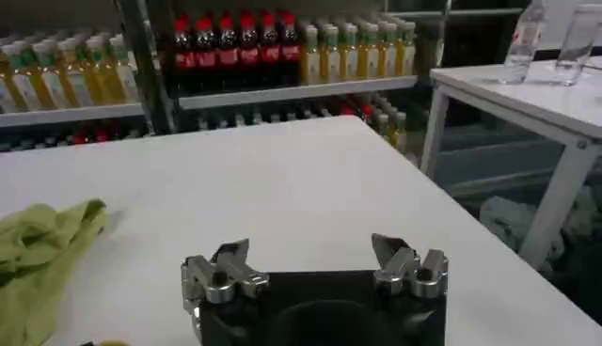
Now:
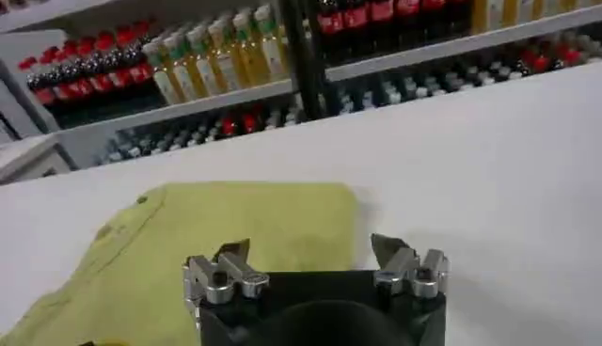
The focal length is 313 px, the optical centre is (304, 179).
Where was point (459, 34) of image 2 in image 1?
[292, 84]
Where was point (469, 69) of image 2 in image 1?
[305, 111]
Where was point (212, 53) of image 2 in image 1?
[63, 67]
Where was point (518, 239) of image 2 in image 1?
[211, 215]
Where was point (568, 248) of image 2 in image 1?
[232, 218]
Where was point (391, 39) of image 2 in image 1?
[237, 80]
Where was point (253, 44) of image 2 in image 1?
[108, 66]
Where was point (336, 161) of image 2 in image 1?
[131, 169]
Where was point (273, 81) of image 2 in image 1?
[128, 102]
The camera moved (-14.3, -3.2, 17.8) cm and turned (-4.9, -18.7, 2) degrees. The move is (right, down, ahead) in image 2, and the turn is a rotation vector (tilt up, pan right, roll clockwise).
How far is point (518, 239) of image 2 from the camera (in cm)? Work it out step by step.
In image 1: (211, 215)
Lens distortion: small
With the camera's turn undone = (211, 215) rotated by (4.9, 18.7, -2) degrees = (317, 188)
Parallax in x = 317 - 518 = -201 px
Pixels from centre = 317 - 304 = 13 px
Depth = (focal length × move right - pixels from centre × move ahead) / parallax = (313 × (-14.3) - 13 × 17.8) / (-201) = (-4475.9 - 231.4) / (-201) = -4707.3 / (-201) = 23.4 cm
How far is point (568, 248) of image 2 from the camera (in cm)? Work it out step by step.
In image 1: (232, 218)
Lens distortion: small
With the camera's turn undone = (232, 218) rotated by (4.9, 18.7, -2) degrees = (337, 191)
Parallax in x = 337 - 568 = -231 px
Pixels from centre = 337 - 304 = 33 px
Depth = (focal length × move right - pixels from centre × move ahead) / parallax = (313 × (-14.3) - 33 × 17.8) / (-231) = (-4475.9 - 587.4) / (-231) = -5063.3 / (-231) = 21.9 cm
